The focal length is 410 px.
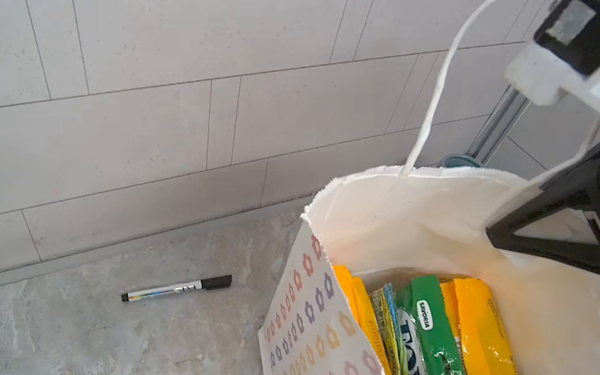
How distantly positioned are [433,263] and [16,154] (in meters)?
0.444

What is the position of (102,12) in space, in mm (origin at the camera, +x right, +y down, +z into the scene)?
(-190, -152, 396)

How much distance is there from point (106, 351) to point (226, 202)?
11.33 inches

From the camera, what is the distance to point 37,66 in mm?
386

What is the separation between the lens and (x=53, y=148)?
437 millimetres

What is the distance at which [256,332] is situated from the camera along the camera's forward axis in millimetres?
479

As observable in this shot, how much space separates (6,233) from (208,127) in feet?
0.926

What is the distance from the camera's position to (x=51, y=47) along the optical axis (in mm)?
386

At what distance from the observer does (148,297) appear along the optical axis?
47.7 centimetres

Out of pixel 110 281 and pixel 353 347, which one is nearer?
pixel 353 347

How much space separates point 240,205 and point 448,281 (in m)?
0.354

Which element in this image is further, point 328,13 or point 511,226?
point 328,13

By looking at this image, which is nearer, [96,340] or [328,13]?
[96,340]

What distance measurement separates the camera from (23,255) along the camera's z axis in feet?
1.598

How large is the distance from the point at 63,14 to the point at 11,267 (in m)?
0.312

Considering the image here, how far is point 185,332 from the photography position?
1.493 ft

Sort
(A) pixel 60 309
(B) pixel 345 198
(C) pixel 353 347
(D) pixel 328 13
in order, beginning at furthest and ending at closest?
(D) pixel 328 13 → (A) pixel 60 309 → (B) pixel 345 198 → (C) pixel 353 347

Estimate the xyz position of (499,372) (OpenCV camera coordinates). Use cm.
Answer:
(17.4, 15.6, 36.8)

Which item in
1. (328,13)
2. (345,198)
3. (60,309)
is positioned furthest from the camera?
(328,13)

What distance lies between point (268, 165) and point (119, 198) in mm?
228

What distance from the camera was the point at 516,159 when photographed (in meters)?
0.865

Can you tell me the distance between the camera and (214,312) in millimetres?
485

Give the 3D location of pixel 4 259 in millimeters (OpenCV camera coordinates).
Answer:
(-386, 85, 474)
